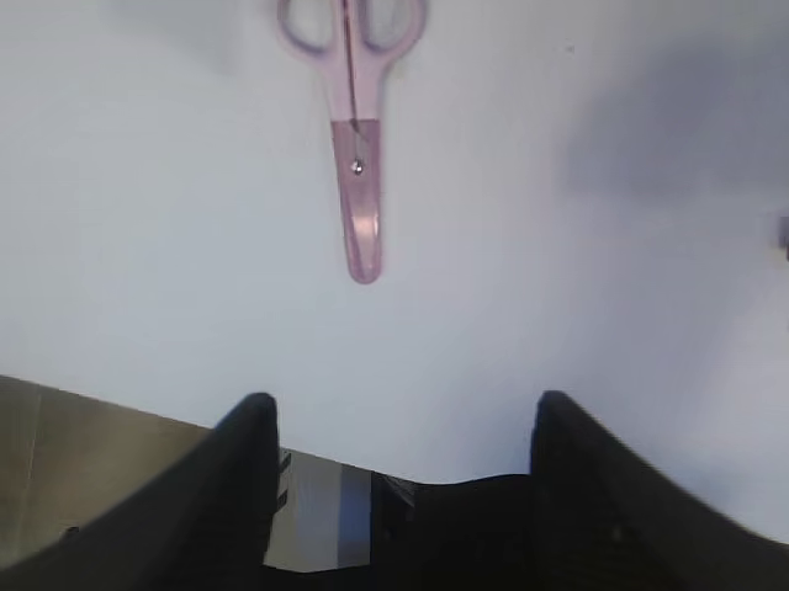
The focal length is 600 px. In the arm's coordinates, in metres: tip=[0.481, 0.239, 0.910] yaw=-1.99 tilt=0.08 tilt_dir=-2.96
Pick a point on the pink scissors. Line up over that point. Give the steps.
Pink scissors: pixel (351, 64)
Where the gripper would land: (388, 210)
Gap right in the image ≈ -0.013 m
Gap up in the image ≈ 0.057 m
Image right, in the arm's axes = (cos(yaw), sin(yaw)) = (cos(-1.99), sin(-1.99)) = (-0.407, -0.913)
Image up, in the arm's axes = (-sin(yaw), cos(yaw)) = (0.913, -0.407)
Move = gap right · image right + gap up · image up = -0.013 · (-0.407, -0.913) + 0.057 · (0.913, -0.407) = (0.057, -0.011) m
New position = tip + move = (0.481, 0.239) + (0.057, -0.011) = (0.538, 0.228) m
Distance to move = √(0.057² + (-0.011)²) = 0.058 m
Lined up before moving (within 0.02 m)? 0.058 ≥ 0.02, so no
